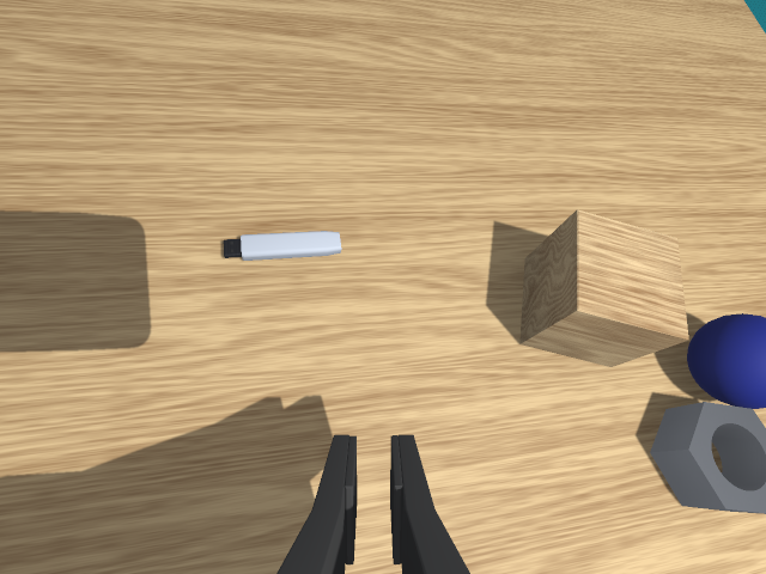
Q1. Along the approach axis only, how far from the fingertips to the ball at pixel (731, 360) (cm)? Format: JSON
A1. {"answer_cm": 5.7}

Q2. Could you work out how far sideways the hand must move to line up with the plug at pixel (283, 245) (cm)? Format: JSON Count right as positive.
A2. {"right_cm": -3.7}

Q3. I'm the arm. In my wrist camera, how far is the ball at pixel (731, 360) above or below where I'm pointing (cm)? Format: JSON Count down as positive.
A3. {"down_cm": -0.7}

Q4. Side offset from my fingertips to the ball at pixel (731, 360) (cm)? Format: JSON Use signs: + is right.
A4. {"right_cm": 14.2}

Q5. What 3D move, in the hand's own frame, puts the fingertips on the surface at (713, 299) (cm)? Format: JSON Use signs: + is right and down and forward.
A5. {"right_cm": 17.2, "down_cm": -1.9, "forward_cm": 10.9}

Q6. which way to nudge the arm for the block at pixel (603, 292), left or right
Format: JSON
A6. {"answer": "right"}

